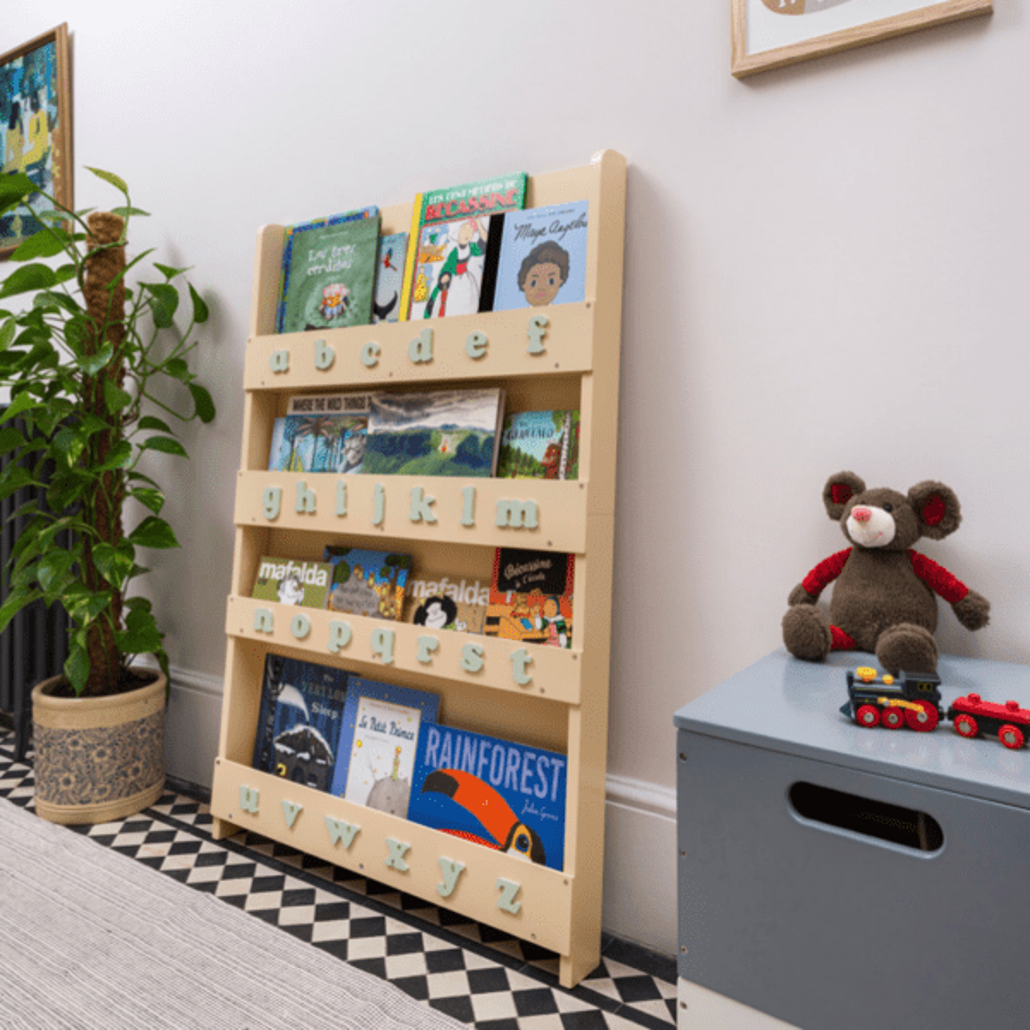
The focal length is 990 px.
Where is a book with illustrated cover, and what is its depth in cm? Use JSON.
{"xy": [491, 792], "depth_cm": 150.1}
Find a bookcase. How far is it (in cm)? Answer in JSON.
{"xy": [452, 543], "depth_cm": 160.4}
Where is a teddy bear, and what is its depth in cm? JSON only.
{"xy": [881, 579], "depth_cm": 123.1}
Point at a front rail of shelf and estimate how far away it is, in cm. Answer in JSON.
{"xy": [400, 854], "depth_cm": 151.3}
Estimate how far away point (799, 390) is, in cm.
135.4
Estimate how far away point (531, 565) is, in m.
1.494
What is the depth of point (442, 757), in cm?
156.1
